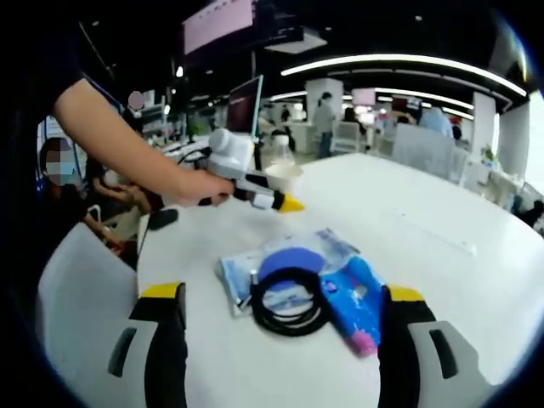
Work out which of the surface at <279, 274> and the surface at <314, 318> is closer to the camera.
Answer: the surface at <314, 318>
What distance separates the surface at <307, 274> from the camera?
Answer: 25.1 cm
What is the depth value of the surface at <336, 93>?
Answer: 455.9 cm
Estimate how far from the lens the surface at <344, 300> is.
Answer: 19.9 cm
